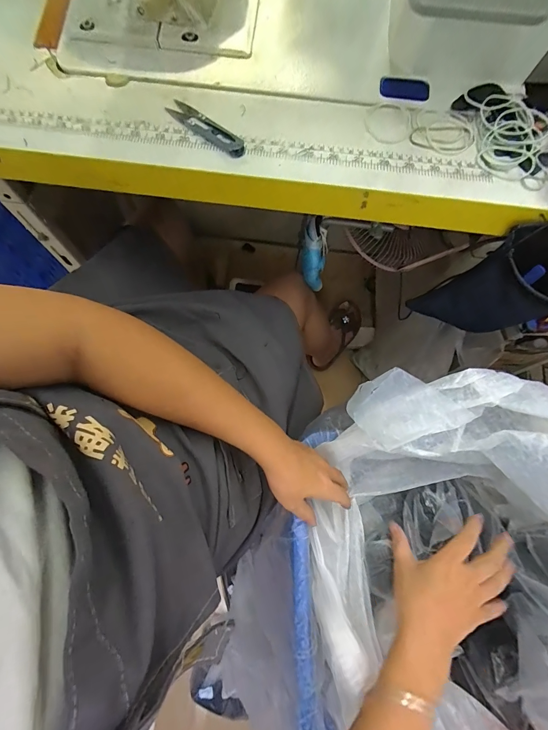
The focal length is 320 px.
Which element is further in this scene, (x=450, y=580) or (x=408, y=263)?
(x=408, y=263)

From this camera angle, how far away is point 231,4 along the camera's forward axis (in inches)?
14.05

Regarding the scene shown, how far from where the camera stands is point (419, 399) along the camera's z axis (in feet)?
1.152

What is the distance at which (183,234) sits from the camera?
64.3cm

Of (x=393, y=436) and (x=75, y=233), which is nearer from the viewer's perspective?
(x=393, y=436)

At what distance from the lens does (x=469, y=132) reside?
337mm

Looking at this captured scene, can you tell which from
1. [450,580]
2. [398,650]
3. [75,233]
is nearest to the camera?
[398,650]

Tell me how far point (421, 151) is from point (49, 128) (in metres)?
0.381

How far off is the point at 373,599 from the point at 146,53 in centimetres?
69.1

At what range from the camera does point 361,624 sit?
359 millimetres

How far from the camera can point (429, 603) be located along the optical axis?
0.315 meters

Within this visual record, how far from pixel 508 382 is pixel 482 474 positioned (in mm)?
171

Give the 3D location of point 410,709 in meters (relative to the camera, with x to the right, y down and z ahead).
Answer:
(0.112, 0.284, 0.267)

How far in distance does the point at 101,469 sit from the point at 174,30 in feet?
1.493

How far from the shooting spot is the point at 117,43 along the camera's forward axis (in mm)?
362

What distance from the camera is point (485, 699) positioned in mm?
377

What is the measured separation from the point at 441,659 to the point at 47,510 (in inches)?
13.59

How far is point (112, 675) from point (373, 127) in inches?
18.33

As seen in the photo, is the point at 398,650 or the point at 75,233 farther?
the point at 75,233

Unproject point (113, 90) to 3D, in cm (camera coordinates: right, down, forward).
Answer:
(-17.7, -30.3, 35.8)

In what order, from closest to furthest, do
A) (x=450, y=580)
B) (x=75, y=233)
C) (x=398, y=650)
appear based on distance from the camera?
(x=398, y=650)
(x=450, y=580)
(x=75, y=233)

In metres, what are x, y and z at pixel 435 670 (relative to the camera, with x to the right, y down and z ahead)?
(0.141, 0.267, 0.283)

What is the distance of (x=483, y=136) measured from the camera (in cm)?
33.4
